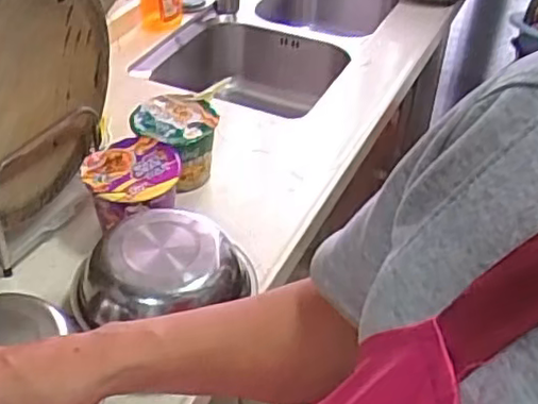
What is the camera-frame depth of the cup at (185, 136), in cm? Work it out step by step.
Edges: (178, 94), (178, 192)
Actual size across the view ≈ 15.9 cm
Size in the image = 192 - 94 = 98 px
Focal length ≈ 700 px
Depth = focal length × actual size / size in the image = 700 × 15.9 / 98 = 113.6 cm
